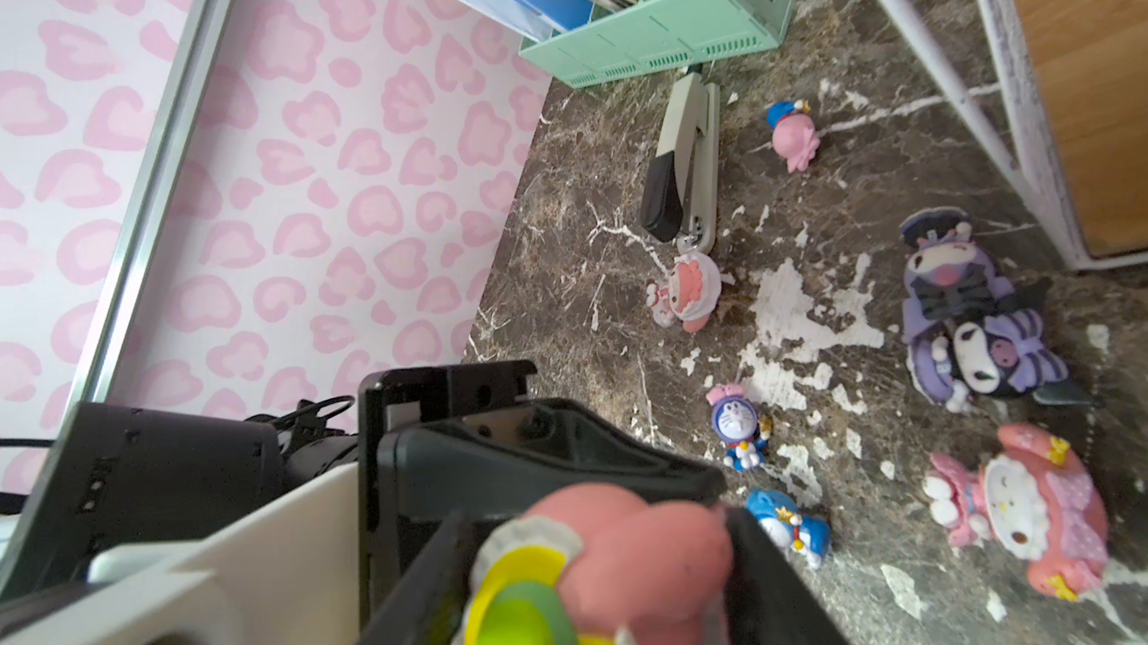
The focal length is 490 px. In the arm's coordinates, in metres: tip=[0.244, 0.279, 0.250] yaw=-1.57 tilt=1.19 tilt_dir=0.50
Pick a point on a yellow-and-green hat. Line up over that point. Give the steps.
Yellow-and-green hat: at (525, 640)
Spot straight below the gripper: (599, 538)
Offset right in the picture ~ 0.011 m (as if seen from straight overhead; perspective puts the point's pixel left of the landing spot)
Offset up in the picture ~ -0.012 m
Picture right, in the arm's axes = (cos(yaw), sin(yaw)) = (cos(-1.57), sin(-1.57)) = (0.001, -1.000)
Picture up, in the arm's axes = (-sin(yaw), cos(yaw)) = (1.000, 0.001)
Move = offset right * picture right + offset up * picture up = 0.011 * (0.001, -1.000) + (-0.012) * (1.000, 0.001) = (-0.012, -0.011) m
New position = tip + move = (0.244, 0.279) + (-0.012, -0.011) = (0.232, 0.268) m
Distance to move = sqrt((-0.012)**2 + (-0.011)**2) = 0.016 m
Lined up to begin with (within 0.02 m)? 0.016 < 0.02, so yes
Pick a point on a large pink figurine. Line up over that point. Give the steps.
Large pink figurine: at (1018, 509)
Spot straight below the gripper: (599, 538)
Offset right in the picture ~ 0.021 m
Offset up in the picture ~ 0.011 m
Picture right, in the arm's axes = (cos(yaw), sin(yaw)) = (cos(-1.57), sin(-1.57)) = (0.001, -1.000)
Picture up, in the arm's axes = (-sin(yaw), cos(yaw)) = (1.000, 0.001)
Move = offset right * picture right + offset up * picture up = 0.021 * (0.001, -1.000) + 0.011 * (1.000, 0.001) = (0.011, -0.021) m
New position = tip + move = (0.244, 0.279) + (0.011, -0.021) = (0.255, 0.258) m
Distance to move = sqrt(0.011**2 + (-0.021)**2) = 0.024 m
Lined up to begin with (within 0.02 m)? 0.024 >= 0.02, so no
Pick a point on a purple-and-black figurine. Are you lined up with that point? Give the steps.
Purple-and-black figurine: at (941, 272)
Spot straight below the gripper: (599, 538)
Offset right in the picture ~ 0.021 m
Offset up in the picture ~ 0.111 m
Picture right, in the arm's axes = (cos(yaw), sin(yaw)) = (cos(-1.57), sin(-1.57)) = (0.001, -1.000)
Picture up, in the arm's axes = (-sin(yaw), cos(yaw)) = (1.000, 0.001)
Move = offset right * picture right + offset up * picture up = 0.021 * (0.001, -1.000) + 0.111 * (1.000, 0.001) = (0.111, -0.021) m
New position = tip + move = (0.244, 0.279) + (0.111, -0.021) = (0.355, 0.258) m
Distance to move = sqrt(0.111**2 + (-0.021)**2) = 0.113 m
Lined up (within 0.02 m)? 0.113 >= 0.02, so no
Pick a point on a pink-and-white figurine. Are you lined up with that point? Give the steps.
Pink-and-white figurine: at (690, 290)
Spot straight below the gripper: (599, 538)
Offset right in the picture ~ -0.131 m (as if seen from straight overhead; perspective puts the point's pixel right of the landing spot)
Offset up in the picture ~ 0.152 m
Picture right, in the arm's axes = (cos(yaw), sin(yaw)) = (cos(-1.57), sin(-1.57)) = (0.001, -1.000)
Picture up, in the arm's axes = (-sin(yaw), cos(yaw)) = (1.000, 0.001)
Move = offset right * picture right + offset up * picture up = -0.131 * (0.001, -1.000) + 0.152 * (1.000, 0.001) = (0.152, 0.131) m
New position = tip + move = (0.244, 0.279) + (0.152, 0.131) = (0.396, 0.410) m
Distance to move = sqrt(0.152**2 + 0.131**2) = 0.201 m
Lined up (within 0.02 m)? 0.201 >= 0.02, so no
